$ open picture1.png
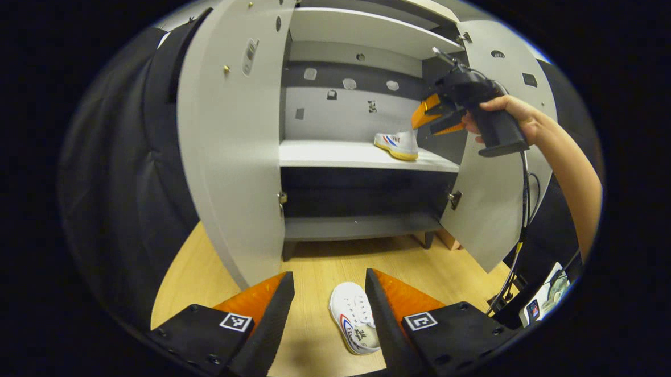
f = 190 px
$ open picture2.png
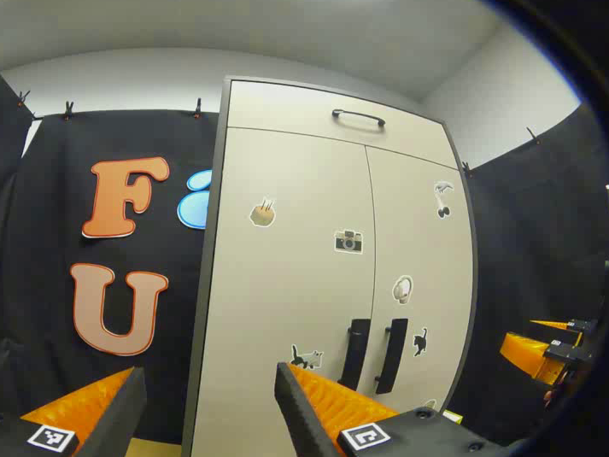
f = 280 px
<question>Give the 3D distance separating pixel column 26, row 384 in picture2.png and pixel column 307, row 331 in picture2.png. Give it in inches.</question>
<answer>36.4</answer>
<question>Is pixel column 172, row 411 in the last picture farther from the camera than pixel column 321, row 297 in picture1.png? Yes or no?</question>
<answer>yes</answer>
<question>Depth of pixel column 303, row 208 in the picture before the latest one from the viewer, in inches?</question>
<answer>21.2</answer>
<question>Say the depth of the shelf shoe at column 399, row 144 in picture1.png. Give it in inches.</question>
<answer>16.1</answer>
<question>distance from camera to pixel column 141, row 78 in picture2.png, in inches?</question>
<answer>47.8</answer>
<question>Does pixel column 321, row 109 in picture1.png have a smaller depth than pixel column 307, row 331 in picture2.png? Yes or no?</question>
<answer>no</answer>
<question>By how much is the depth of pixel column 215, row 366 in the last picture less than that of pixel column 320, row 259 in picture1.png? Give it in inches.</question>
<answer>5.7</answer>
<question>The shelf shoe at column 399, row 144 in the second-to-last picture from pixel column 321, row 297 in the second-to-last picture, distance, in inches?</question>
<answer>17.8</answer>
